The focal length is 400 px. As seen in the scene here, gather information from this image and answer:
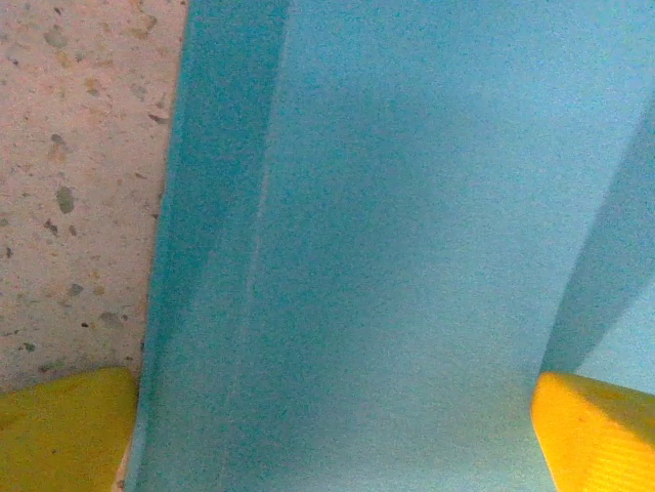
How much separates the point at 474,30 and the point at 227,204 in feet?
0.242

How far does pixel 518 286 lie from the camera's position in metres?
0.105

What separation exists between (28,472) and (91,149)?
0.203ft

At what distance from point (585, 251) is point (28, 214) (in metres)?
0.135

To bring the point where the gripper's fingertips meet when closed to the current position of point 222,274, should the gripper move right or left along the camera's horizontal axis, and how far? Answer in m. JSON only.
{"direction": "left", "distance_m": 0.026}

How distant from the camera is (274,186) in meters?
0.094

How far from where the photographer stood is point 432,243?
10.2 centimetres

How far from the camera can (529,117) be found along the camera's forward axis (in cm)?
10.1

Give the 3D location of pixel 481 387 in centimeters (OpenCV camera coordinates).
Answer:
(4.2, 3.9, 10.7)

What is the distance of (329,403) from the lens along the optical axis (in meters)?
0.102

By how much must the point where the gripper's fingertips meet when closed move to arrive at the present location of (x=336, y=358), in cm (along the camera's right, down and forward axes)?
(0.1, -0.6, 0.8)

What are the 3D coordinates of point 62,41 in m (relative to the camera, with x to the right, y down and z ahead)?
(-0.056, -0.043, 0.083)

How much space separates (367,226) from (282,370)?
41mm

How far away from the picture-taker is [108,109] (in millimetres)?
87

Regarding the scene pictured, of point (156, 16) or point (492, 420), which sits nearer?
point (156, 16)

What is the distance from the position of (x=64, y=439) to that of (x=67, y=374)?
23 millimetres

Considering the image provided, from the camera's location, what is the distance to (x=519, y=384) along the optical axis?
0.108m

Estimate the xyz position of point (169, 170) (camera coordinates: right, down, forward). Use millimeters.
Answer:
(-36, -17, 90)

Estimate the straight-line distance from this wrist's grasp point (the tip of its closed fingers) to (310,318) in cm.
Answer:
1.8

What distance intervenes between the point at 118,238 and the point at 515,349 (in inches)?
4.10

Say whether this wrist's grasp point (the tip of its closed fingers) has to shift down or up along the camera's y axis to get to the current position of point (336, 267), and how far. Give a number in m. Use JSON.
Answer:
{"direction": "up", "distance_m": 0.029}

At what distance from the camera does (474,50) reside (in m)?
0.098

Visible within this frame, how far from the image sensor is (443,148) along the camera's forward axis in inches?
3.94
